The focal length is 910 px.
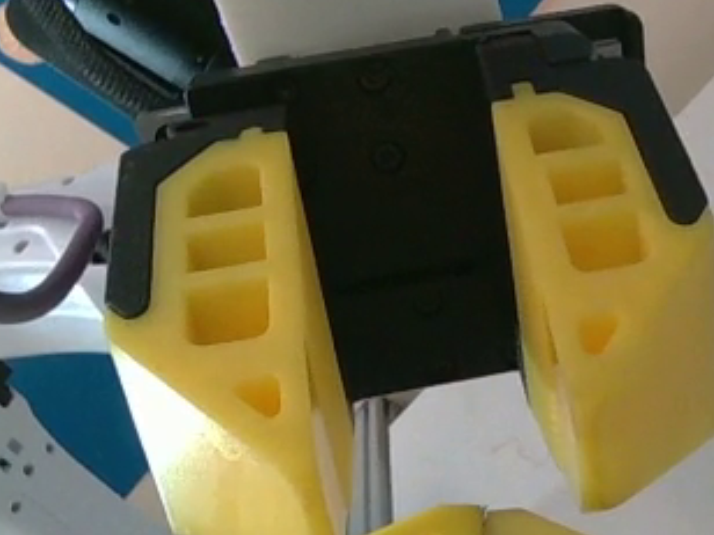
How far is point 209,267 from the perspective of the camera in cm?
13.0

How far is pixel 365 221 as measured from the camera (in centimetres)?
16.9

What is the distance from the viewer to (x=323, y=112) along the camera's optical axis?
16.0cm

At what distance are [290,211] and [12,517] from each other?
1.375 ft

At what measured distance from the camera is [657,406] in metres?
0.11

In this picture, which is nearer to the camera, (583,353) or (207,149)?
(583,353)

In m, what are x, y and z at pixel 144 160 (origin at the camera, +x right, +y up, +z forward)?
(-0.032, 0.016, 0.144)

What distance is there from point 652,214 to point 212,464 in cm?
6.4

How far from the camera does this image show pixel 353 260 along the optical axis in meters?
0.17

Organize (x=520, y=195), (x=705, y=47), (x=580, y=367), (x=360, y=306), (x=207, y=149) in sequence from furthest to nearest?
(x=705, y=47)
(x=360, y=306)
(x=207, y=149)
(x=520, y=195)
(x=580, y=367)

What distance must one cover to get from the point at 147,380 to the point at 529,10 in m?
0.67

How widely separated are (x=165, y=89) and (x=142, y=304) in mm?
142

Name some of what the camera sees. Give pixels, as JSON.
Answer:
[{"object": "thin silver rod", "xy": [362, 457]}]

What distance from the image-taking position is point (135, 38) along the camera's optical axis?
23.1 cm

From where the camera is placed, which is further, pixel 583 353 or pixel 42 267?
pixel 42 267

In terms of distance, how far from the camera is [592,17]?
16.8 cm

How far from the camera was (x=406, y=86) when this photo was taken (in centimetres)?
15.7

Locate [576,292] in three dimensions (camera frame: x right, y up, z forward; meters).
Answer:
(0.027, -0.003, 0.111)
